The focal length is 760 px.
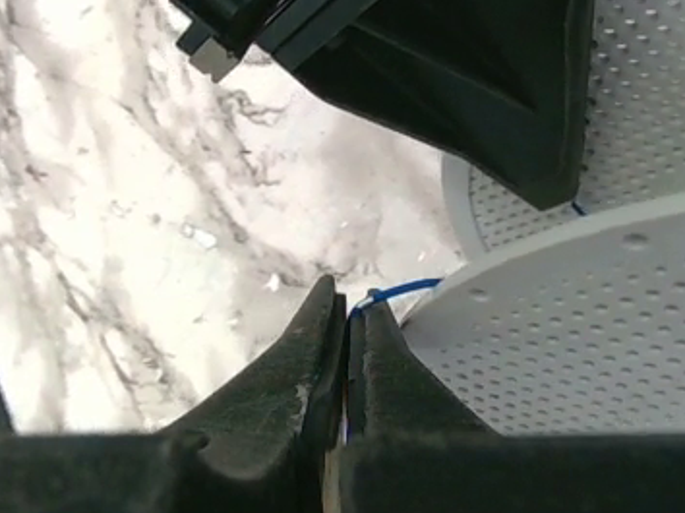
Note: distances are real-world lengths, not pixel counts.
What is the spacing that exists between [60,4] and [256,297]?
191mm

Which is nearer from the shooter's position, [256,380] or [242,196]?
[256,380]

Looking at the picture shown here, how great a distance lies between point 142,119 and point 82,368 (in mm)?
130

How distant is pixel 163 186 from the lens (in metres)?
0.370

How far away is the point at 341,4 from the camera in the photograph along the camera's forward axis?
0.437 ft

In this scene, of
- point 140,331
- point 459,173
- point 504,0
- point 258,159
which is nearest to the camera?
point 504,0

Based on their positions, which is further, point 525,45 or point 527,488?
point 525,45

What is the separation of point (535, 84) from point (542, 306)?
0.061 meters

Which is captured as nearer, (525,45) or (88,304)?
(525,45)

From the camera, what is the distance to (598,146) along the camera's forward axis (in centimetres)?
17.9

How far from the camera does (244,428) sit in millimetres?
82

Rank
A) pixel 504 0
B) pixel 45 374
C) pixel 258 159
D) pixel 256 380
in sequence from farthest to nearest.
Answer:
pixel 45 374 > pixel 258 159 > pixel 504 0 > pixel 256 380

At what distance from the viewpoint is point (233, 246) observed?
0.354m

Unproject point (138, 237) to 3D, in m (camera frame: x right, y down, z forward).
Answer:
(-0.099, -0.010, 0.378)

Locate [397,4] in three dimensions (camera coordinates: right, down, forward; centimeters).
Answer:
(1.0, -4.7, 13.9)

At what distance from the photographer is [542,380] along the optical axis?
12.3 cm

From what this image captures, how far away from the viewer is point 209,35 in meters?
0.128

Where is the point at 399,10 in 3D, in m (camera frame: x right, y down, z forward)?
(0.011, -0.046, 0.140)

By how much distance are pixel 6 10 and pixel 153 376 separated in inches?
8.48

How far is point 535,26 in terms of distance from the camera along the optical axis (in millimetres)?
139

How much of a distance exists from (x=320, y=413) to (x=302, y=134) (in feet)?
0.856

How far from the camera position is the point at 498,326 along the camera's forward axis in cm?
11.7

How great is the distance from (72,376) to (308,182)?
0.165 m
